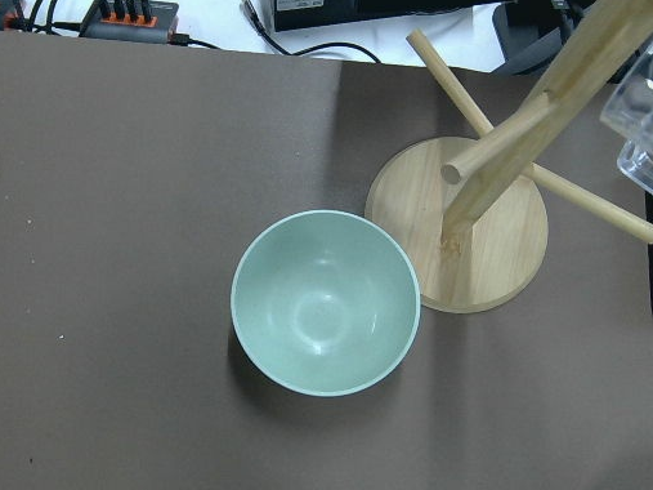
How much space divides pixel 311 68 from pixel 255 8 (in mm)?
184

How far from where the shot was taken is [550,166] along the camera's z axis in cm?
52.6

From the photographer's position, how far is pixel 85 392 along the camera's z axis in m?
0.449

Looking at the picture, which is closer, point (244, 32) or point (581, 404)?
point (581, 404)

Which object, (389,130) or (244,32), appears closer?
(389,130)

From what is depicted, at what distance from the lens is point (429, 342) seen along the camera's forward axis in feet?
1.560

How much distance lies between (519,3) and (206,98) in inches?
15.30

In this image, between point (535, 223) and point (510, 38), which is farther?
point (510, 38)

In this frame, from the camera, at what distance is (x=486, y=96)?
0.544 meters

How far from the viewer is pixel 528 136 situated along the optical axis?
0.321 m

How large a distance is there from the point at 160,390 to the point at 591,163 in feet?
1.346

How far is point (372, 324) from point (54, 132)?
31.9cm

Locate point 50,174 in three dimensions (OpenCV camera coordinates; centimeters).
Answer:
(-23.4, -6.0, 49.9)

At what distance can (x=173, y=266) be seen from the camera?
482mm

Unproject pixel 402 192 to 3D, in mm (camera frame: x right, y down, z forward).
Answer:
(63, -44, 501)

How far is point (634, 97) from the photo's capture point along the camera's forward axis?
224mm

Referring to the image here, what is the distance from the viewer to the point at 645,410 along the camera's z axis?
46.9 cm

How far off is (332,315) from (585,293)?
208 millimetres

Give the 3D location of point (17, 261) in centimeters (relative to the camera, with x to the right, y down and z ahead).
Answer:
(-25.2, 1.3, 47.6)

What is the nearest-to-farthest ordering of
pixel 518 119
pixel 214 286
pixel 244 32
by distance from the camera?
1. pixel 518 119
2. pixel 214 286
3. pixel 244 32

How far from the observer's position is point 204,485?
43.5 centimetres

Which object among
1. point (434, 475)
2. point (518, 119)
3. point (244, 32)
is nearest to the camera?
point (518, 119)

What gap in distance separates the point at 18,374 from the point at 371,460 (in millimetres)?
278
